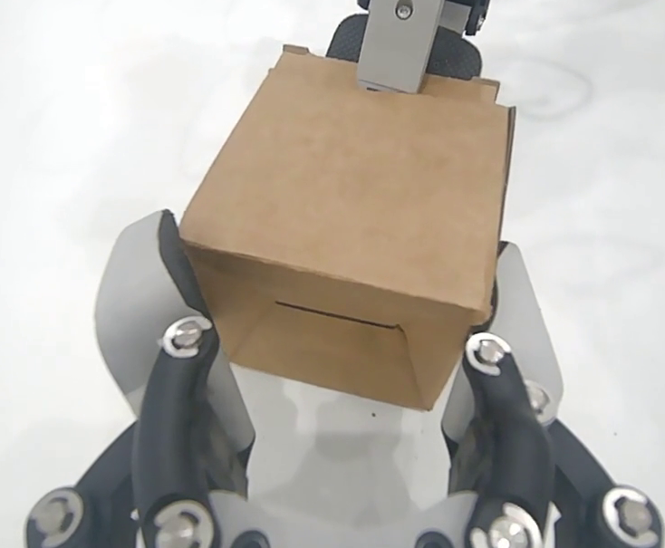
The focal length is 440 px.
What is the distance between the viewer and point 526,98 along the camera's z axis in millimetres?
256

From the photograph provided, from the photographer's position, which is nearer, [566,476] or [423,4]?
[566,476]

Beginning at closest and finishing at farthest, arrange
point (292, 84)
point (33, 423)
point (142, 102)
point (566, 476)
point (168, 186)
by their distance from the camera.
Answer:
point (566, 476) → point (292, 84) → point (33, 423) → point (168, 186) → point (142, 102)

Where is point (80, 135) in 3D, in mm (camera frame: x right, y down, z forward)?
(-143, -78, 243)

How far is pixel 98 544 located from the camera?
73mm

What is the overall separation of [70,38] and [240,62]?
128mm

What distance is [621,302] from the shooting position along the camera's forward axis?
0.186 m

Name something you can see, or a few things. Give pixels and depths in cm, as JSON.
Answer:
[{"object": "thin slit", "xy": [338, 316], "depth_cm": 11.8}]

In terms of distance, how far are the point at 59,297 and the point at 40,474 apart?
7.2 centimetres

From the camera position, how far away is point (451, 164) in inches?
4.73

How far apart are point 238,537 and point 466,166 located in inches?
4.03

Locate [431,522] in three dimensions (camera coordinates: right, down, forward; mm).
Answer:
(14, 36, 64)

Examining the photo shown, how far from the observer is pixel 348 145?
0.409ft

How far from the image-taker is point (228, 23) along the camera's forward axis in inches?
11.71

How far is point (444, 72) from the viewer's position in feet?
0.518

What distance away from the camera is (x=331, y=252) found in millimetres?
105

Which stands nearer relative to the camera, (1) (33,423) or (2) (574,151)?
(1) (33,423)

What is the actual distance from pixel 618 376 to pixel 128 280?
180 mm
